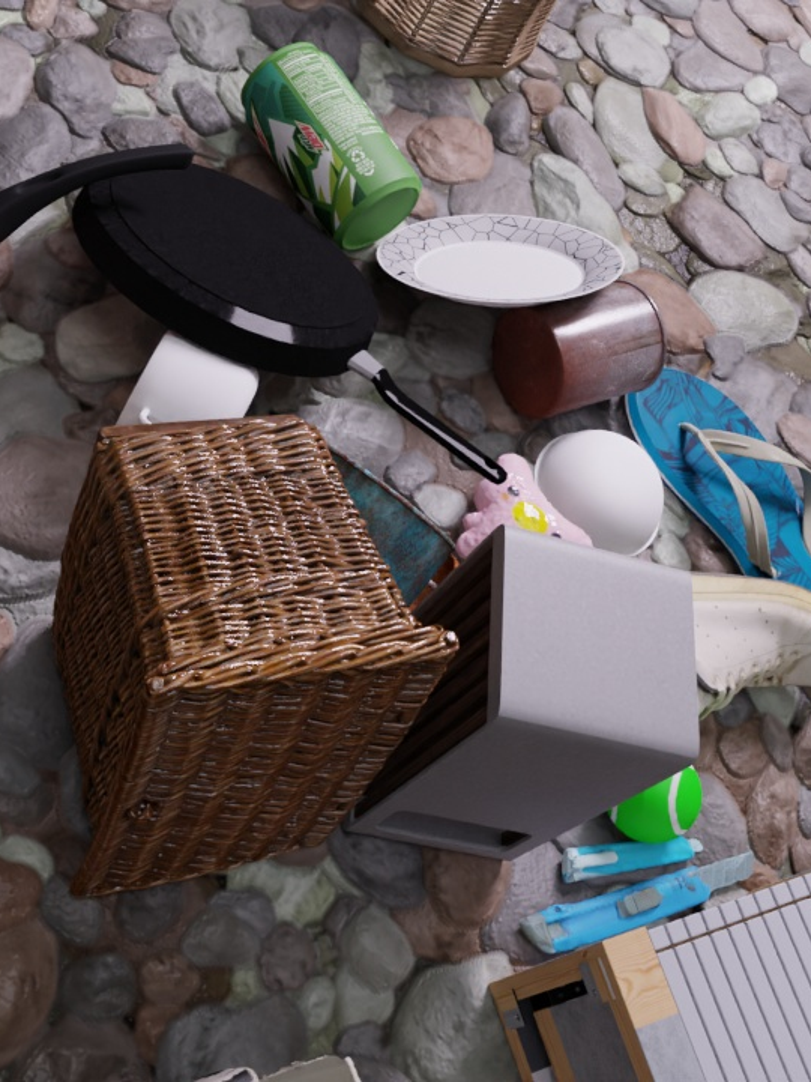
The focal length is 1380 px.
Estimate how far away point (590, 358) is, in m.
1.024
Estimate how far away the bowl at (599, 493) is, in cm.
104.9
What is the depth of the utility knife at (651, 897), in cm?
92.2
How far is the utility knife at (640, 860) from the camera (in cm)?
93.3
